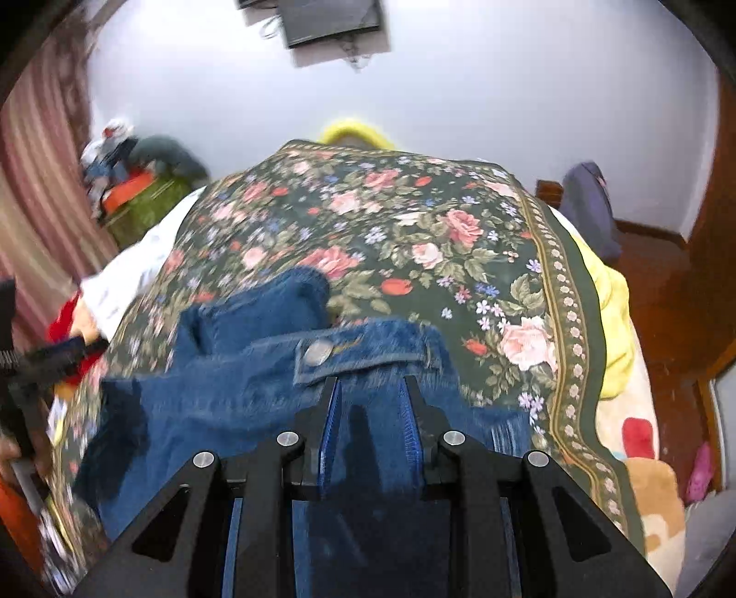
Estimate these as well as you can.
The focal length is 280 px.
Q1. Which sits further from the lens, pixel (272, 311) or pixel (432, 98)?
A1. pixel (432, 98)

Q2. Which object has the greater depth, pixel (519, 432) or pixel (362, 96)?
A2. pixel (362, 96)

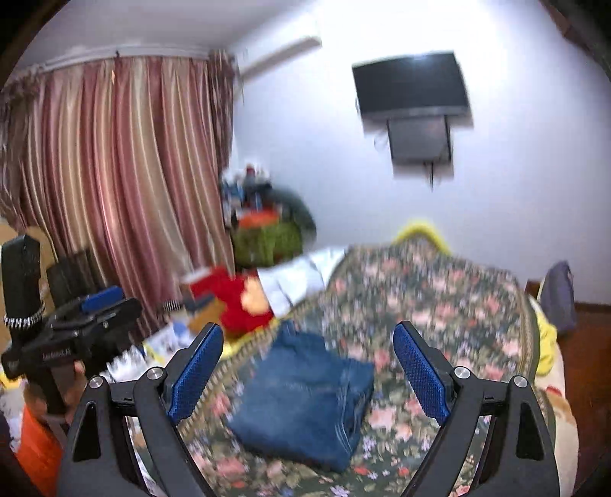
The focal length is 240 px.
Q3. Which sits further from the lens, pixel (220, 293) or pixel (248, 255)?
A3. pixel (248, 255)

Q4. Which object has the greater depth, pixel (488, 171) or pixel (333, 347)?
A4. pixel (488, 171)

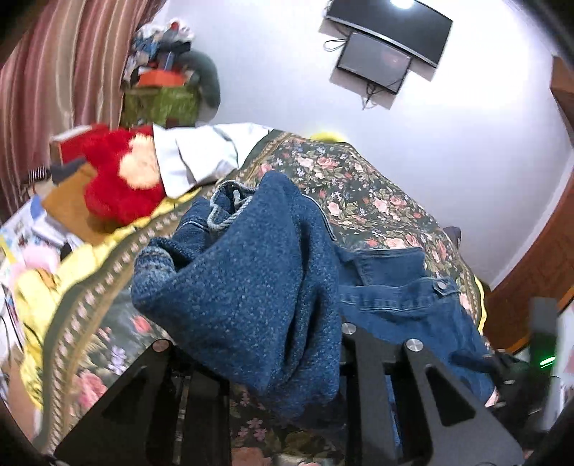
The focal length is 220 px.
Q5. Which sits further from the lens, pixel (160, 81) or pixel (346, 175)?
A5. pixel (160, 81)

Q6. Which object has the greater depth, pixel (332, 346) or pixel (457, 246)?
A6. pixel (457, 246)

